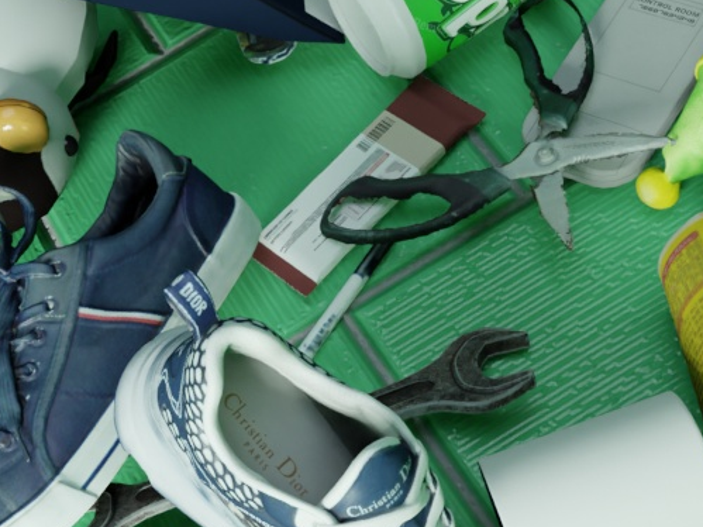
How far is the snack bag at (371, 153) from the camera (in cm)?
77.2
